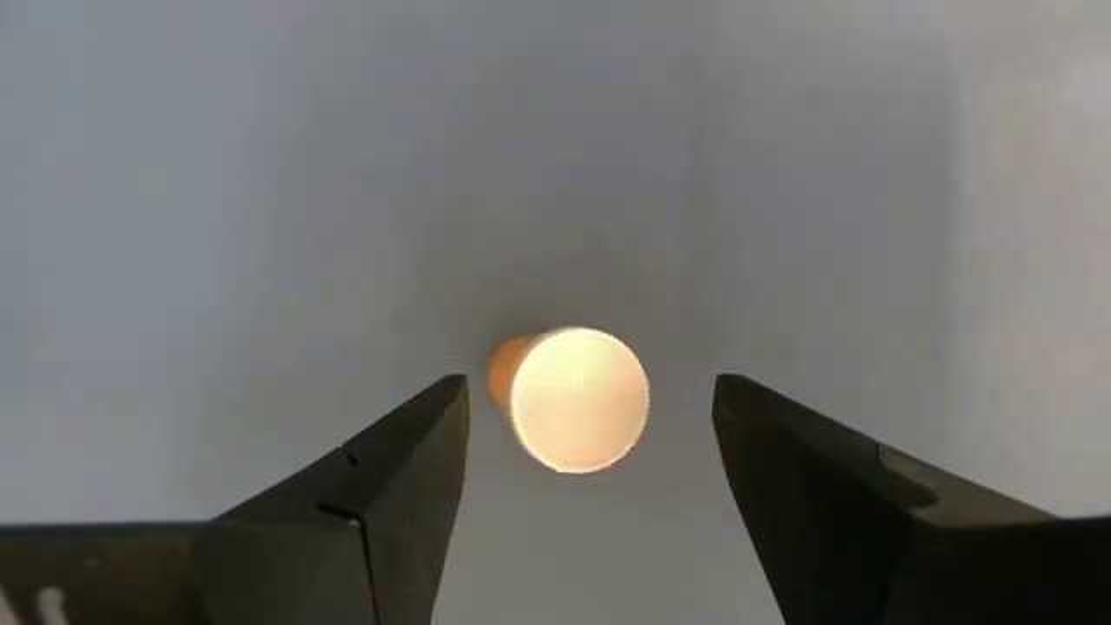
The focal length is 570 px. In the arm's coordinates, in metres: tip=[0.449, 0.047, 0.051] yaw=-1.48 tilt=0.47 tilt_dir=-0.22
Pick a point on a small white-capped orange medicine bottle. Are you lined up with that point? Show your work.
Small white-capped orange medicine bottle: pixel (570, 398)
Spot straight below the gripper: (607, 408)
Offset right in the picture ≈ -0.008 m
Offset up in the picture ≈ 0.002 m
Picture right, in the arm's axes = (cos(yaw), sin(yaw)) = (cos(-1.48), sin(-1.48)) = (0.091, -0.996)
Picture up, in the arm's axes = (-sin(yaw), cos(yaw)) = (0.996, 0.091)
Move = offset right × picture right + offset up × picture up = -0.008 × (0.091, -0.996) + 0.002 × (0.996, 0.091) = (0.001, 0.008) m
New position = tip + move = (0.449, 0.047) + (0.001, 0.008) = (0.450, 0.055) m
Distance to move = √(0.001² + 0.008²) = 0.008 m
Lined up (within 0.02 m)? 0.008 < 0.02, so yes
